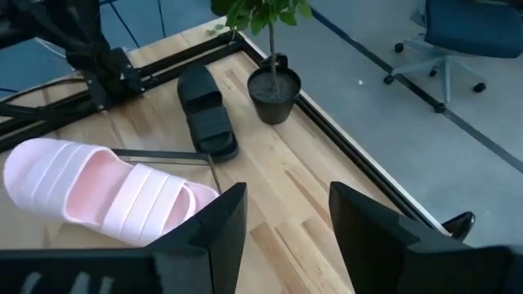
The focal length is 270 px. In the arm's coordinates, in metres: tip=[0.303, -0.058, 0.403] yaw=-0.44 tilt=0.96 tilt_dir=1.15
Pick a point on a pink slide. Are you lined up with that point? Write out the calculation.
Pink slide: at (69, 182)
Where the gripper would land if lowered straight down: below the picture
Offset right in the picture: about -0.243 m
Offset up in the picture: about 0.092 m
Picture right, in the arm's axes = (cos(yaw), sin(yaw)) = (cos(-0.44), sin(-0.44)) = (0.905, -0.426)
Picture up, in the arm's axes = (-sin(yaw), cos(yaw)) = (0.426, 0.905)
Move = offset right * picture right + offset up * picture up = -0.243 * (0.905, -0.426) + 0.092 * (0.426, 0.905) = (-0.181, 0.187) m
Goal = tip + move = (0.303, -0.058) + (-0.181, 0.187) = (0.122, 0.129) m
Distance to move = sqrt((-0.181)^2 + 0.187^2) = 0.260 m
Lined up (within 0.02 m)? 0.260 >= 0.02, so no
